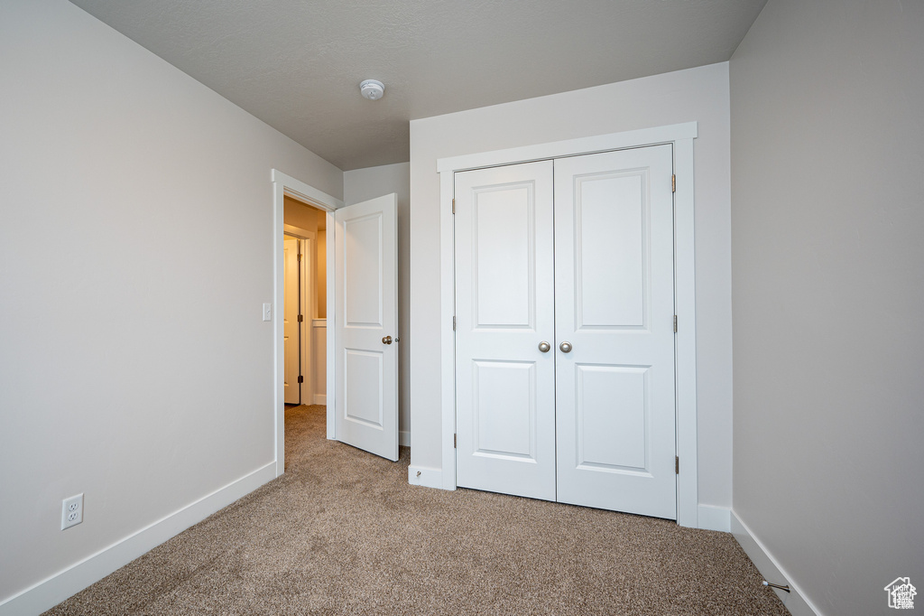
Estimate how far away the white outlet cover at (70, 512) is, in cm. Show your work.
Endpoints: (82, 493), (61, 530)
Real size ≈ 17.1 cm
Apparent size = sqrt((82 - 61)^2 + (530 - 493)^2) = 43 px
Focal length ≈ 380 px
Distance = focal length * real size / apparent size = 380 * 17.1 / 43 = 151.1 cm
